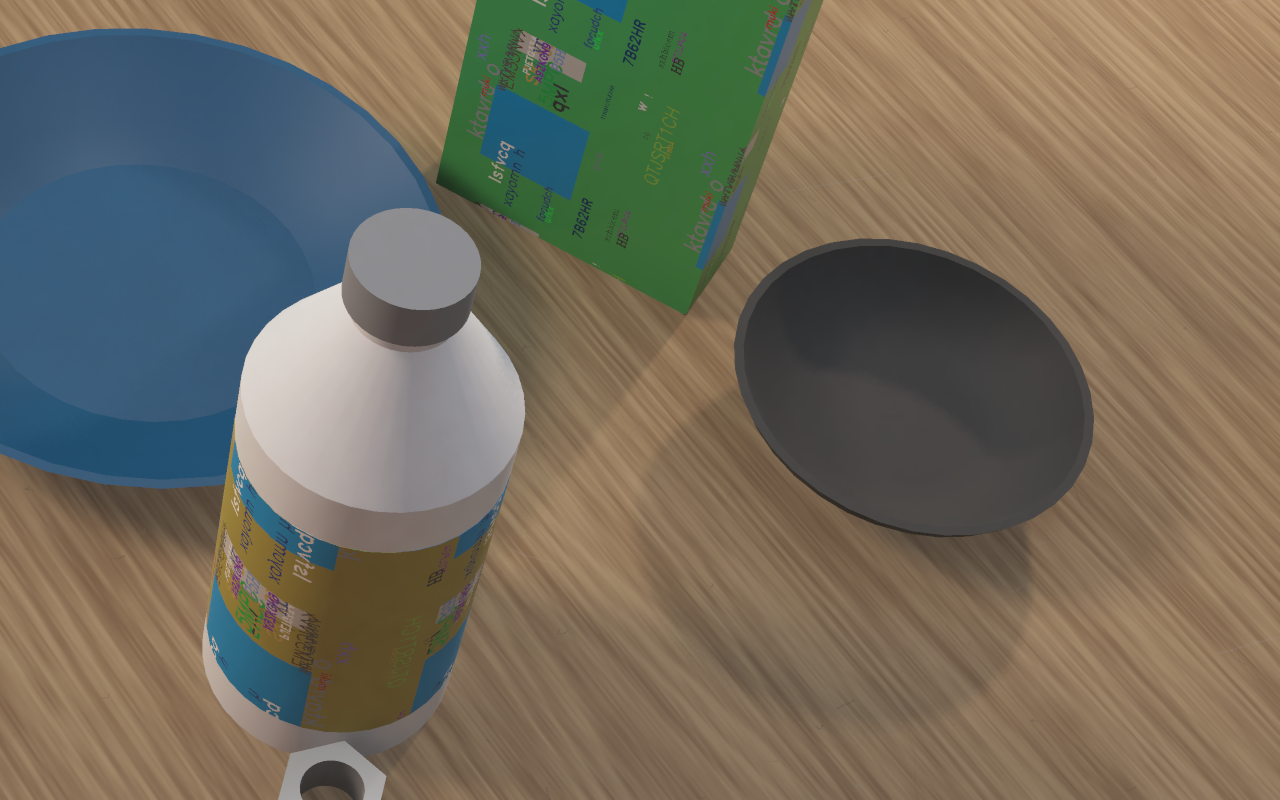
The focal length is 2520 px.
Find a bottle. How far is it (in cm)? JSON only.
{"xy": [361, 495], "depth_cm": 58.0}
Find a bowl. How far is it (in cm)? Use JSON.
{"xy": [913, 388], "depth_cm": 79.1}
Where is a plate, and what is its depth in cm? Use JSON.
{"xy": [164, 239], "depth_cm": 76.3}
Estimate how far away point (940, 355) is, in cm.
80.1
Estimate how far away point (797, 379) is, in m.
0.781
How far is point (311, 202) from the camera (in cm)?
77.8
